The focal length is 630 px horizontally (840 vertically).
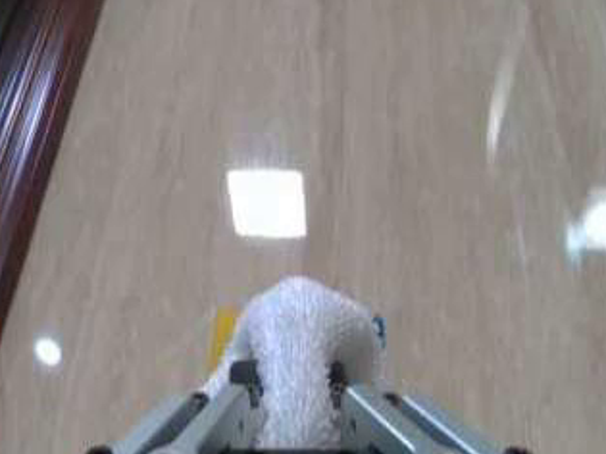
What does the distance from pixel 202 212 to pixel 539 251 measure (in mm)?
235

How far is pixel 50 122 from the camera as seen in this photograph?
0.49 m

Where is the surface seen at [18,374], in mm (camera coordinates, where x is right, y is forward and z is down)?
(-189, 399, 73)

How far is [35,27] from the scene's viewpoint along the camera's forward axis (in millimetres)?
545

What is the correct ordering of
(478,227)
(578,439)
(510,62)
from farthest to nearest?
(510,62), (478,227), (578,439)

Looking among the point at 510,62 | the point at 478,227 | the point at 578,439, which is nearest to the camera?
the point at 578,439

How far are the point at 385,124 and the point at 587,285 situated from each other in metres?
0.17

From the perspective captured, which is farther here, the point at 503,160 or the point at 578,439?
the point at 503,160

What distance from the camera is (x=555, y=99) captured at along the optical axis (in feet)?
1.65

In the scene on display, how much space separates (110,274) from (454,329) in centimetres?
23.6

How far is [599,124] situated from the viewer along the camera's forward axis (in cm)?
48.7

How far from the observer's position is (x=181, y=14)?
566 millimetres

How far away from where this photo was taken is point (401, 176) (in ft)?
1.53

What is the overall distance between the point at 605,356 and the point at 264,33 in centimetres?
32.9

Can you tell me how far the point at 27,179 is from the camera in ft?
1.49

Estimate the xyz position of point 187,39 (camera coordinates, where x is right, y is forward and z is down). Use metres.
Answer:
(-0.105, 0.548, -0.128)

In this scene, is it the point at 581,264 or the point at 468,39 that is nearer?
the point at 581,264

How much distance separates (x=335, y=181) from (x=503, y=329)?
0.461 ft

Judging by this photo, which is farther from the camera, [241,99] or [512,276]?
[241,99]

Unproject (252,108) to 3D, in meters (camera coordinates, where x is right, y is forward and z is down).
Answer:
(-0.042, 0.505, -0.074)

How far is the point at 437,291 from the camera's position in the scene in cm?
41.6

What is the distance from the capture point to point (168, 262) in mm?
436
